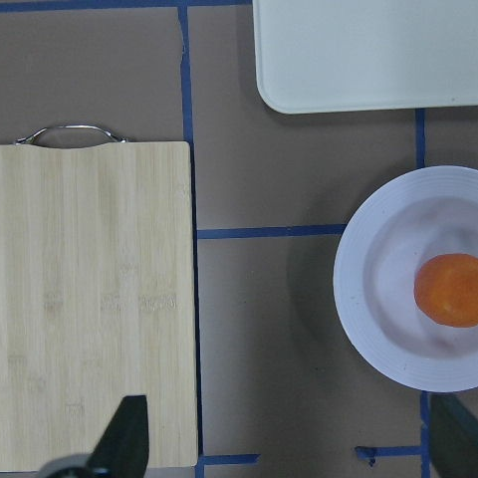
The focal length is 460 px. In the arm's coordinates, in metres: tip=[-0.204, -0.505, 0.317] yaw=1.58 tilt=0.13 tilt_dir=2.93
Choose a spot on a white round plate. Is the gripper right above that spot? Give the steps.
White round plate: at (441, 209)
Spot straight below the gripper: (255, 299)
Error right in the image ≈ 0.189 m
Error up in the image ≈ 0.089 m
Image right, in the arm's axes = (cos(yaw), sin(yaw)) = (cos(1.58), sin(1.58)) = (-0.009, 1.000)
Image up, in the arm's axes = (-sin(yaw), cos(yaw)) = (-1.000, -0.009)
Move = error right * image right + error up * image up = 0.189 * (-0.009, 1.000) + 0.089 * (-1.000, -0.009) = (-0.091, 0.188) m
New position = tip + move = (-0.204, -0.505) + (-0.091, 0.188) = (-0.295, -0.317) m
Length of the move = sqrt((-0.091)^2 + 0.188^2) = 0.209 m
Lined up (within 0.02 m)? 0.209 >= 0.02, so no
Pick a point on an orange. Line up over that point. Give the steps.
Orange: at (457, 288)
Spot straight below the gripper: (255, 299)
Error right in the image ≈ 0.180 m
Error up in the image ≈ 0.014 m
Image right, in the arm's axes = (cos(yaw), sin(yaw)) = (cos(1.58), sin(1.58)) = (-0.009, 1.000)
Image up, in the arm's axes = (-sin(yaw), cos(yaw)) = (-1.000, -0.009)
Move = error right * image right + error up * image up = 0.180 * (-0.009, 1.000) + 0.014 * (-1.000, -0.009) = (-0.016, 0.180) m
New position = tip + move = (-0.204, -0.505) + (-0.016, 0.180) = (-0.220, -0.325) m
Length of the move = sqrt((-0.016)^2 + 0.180^2) = 0.181 m
Lined up before moving (within 0.02 m)? 0.181 >= 0.02, so no
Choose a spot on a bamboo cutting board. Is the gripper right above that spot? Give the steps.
Bamboo cutting board: at (72, 239)
Spot straight below the gripper: (255, 299)
Error right in the image ≈ -0.185 m
Error up in the image ≈ 0.067 m
Image right, in the arm's axes = (cos(yaw), sin(yaw)) = (cos(1.58), sin(1.58)) = (-0.009, 1.000)
Image up, in the arm's axes = (-sin(yaw), cos(yaw)) = (-1.000, -0.009)
Move = error right * image right + error up * image up = -0.185 * (-0.009, 1.000) + 0.067 * (-1.000, -0.009) = (-0.065, -0.186) m
New position = tip + move = (-0.204, -0.505) + (-0.065, -0.186) = (-0.269, -0.691) m
Length of the move = sqrt((-0.065)^2 + (-0.186)^2) = 0.197 m
Lined up (within 0.02 m)? 0.197 >= 0.02, so no
